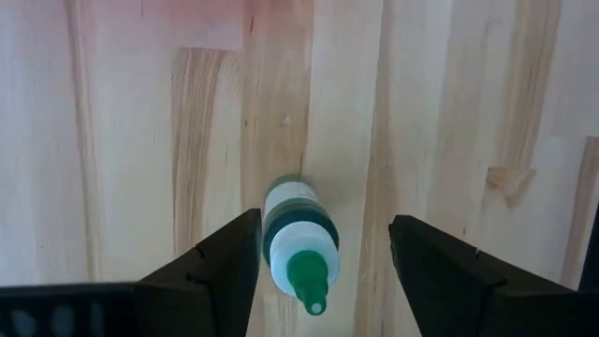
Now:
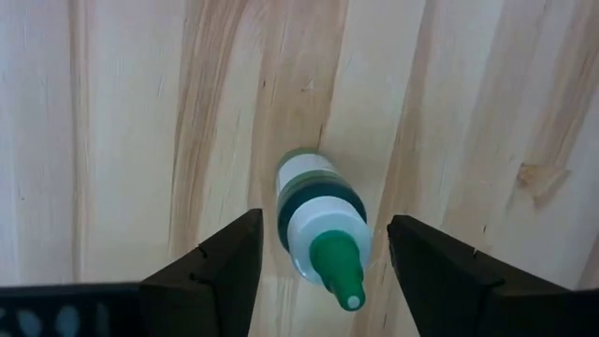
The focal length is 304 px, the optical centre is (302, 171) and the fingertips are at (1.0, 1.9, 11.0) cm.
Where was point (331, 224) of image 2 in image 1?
[305, 245]
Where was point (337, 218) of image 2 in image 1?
[310, 240]
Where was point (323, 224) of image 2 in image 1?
[298, 244]
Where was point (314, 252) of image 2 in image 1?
[289, 267]
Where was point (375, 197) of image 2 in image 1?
[359, 211]
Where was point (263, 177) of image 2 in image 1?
[255, 204]
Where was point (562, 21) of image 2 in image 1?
[503, 40]
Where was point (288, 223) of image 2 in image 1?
[271, 243]
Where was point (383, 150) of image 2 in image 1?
[359, 169]
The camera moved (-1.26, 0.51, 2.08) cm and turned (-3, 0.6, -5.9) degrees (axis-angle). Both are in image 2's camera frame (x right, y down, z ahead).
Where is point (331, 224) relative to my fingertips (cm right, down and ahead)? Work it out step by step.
Same point in image 1: (305, 245)
Lens distortion: small
Without the rotation = (305, 245) rotated by (3, -0.6, 5.9) degrees = (295, 228)
Disparity in x = 295 - 331 = -36 px
Pixels from centre = 295 - 302 = -7 px
Depth = (focal length * move right - pixels from centre * move ahead) / disparity = (304 * (-1.26) - (-7) * 2.08) / (-36) = (-383.04 - (-14.56)) / (-36) = -368.48 / (-36) = 10.2 cm
Right of the camera = (x - centre x) * depth / focal length = (331 - 302) * 10.2 / 304 = 1.0 cm
Down from the camera = (y - centre y) * depth / focal length = (224 - 171) * 10.2 / 304 = 1.8 cm
From the fingertips = (right, down, depth) - fingertips = (1.0, 1.8, 10.2) - (1.0, 1.9, 11.0) = (0.0, -0.1, -0.8) cm
Between the fingers? yes
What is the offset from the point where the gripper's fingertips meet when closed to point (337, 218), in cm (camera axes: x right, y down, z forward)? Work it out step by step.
Same point in image 1: (310, 240)
Lens distortion: small
Without the rotation = (310, 240) rotated by (3, -0.6, 5.9) degrees = (301, 224)
Disparity in x = 301 - 337 = -36 px
Pixels from centre = 301 - 302 = -1 px
Depth = (focal length * move right - pixels from centre * move ahead) / disparity = (304 * (-1.26) - (-1) * 2.08) / (-36) = (-383.04 - (-2.08)) / (-36) = -380.96 / (-36) = 10.6 cm
Right of the camera = (x - centre x) * depth / focal length = (337 - 302) * 10.6 / 304 = 1.2 cm
Down from the camera = (y - centre y) * depth / focal length = (218 - 171) * 10.6 / 304 = 1.6 cm
From the fingertips = (right, down, depth) - fingertips = (1.2, 1.6, 10.6) - (1.0, 1.9, 11.0) = (0.2, -0.3, -0.4) cm
Between the fingers? yes
